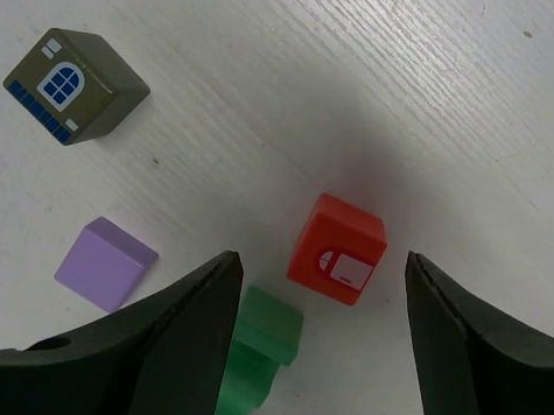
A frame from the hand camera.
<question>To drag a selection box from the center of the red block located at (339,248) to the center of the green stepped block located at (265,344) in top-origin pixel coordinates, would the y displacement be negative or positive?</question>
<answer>positive</answer>
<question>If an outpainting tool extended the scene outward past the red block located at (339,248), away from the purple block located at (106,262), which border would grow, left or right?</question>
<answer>right</answer>
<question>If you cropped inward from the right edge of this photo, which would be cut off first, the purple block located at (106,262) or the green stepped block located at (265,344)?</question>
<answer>the green stepped block</answer>
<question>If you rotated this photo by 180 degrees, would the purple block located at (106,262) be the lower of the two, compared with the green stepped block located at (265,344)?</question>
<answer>yes</answer>
